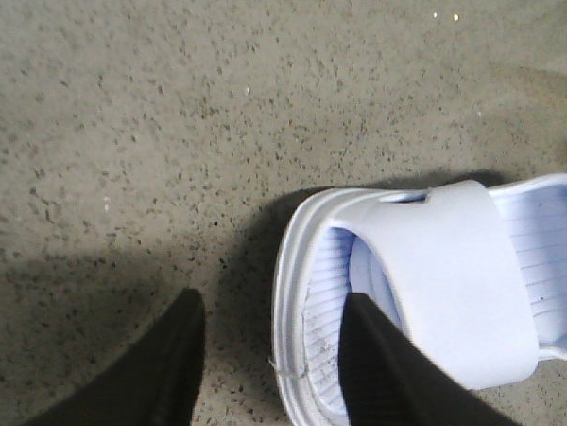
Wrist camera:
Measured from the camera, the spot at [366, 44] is 276 mm away.
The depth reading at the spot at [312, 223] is 183 mm.
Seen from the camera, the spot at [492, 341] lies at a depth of 194 mm.
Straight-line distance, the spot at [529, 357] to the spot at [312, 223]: 111 mm.
